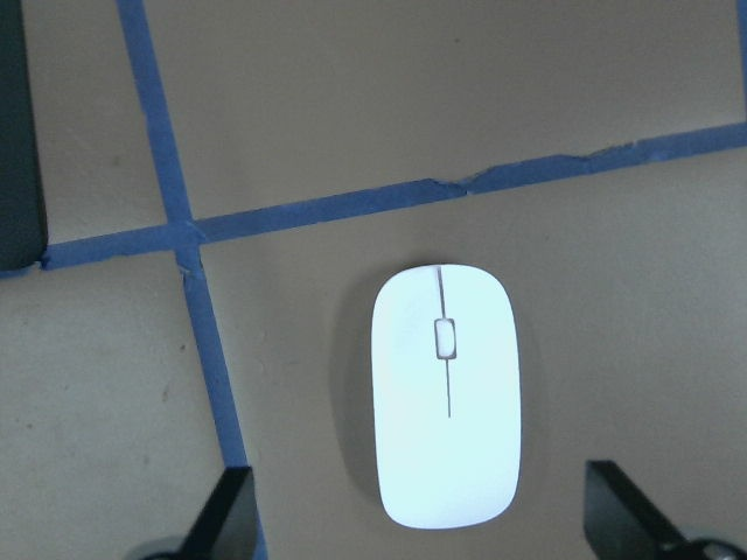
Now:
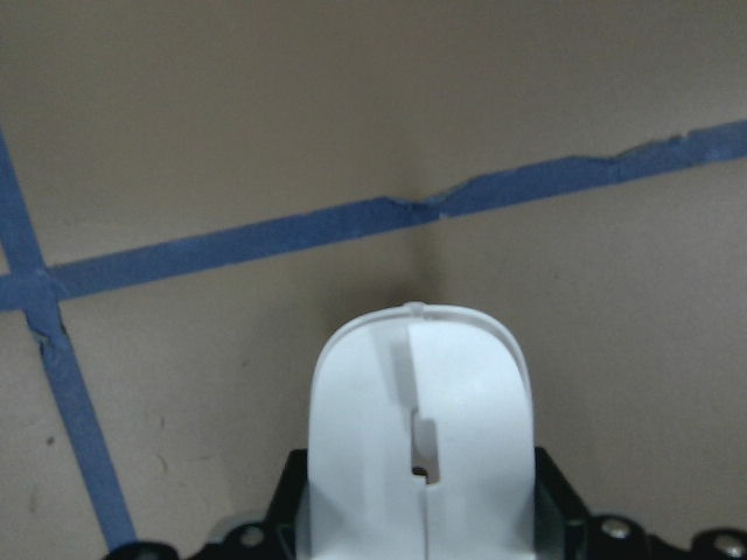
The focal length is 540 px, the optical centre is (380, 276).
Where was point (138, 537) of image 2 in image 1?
[239, 420]
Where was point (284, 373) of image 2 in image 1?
[353, 303]
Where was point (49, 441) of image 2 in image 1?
[182, 348]
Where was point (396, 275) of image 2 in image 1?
[435, 235]
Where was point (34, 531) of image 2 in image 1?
[165, 414]
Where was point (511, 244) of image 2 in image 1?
[517, 215]
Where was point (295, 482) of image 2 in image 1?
on the gripper
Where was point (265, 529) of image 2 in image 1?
on the gripper
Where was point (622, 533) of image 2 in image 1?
on the gripper
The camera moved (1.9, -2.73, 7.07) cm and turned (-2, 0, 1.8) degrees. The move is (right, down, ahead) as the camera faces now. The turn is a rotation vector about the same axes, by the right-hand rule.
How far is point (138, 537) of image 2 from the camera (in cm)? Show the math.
Same point in image 1: (239, 420)
Lens distortion: small
Corrected for the turn = (239, 420) rotated by (2, 0, -1.8) degrees = (244, 404)
Parallax in y = 404 - 537 = -133 px
Pixels from centre = 404 - 276 = 128 px
Depth = (focal length × move down - pixels from centre × move ahead) / parallax = (540 × (-2.73) - 128 × 7.07) / (-133) = (-1474.2 - 904.96) / (-133) = -2379.16 / (-133) = 17.9 cm
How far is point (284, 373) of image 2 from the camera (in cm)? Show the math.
Same point in image 1: (353, 303)
Lens distortion: small
Corrected for the turn = (353, 303) rotated by (2, 0, -1.8) degrees = (354, 285)
Parallax in y = 285 - 373 = -88 px
Pixels from centre = 285 - 276 = 9 px
Depth = (focal length × move down - pixels from centre × move ahead) / parallax = (540 × (-2.73) - 9 × 7.07) / (-88) = (-1474.2 - 63.63) / (-88) = -1537.83 / (-88) = 17.5 cm
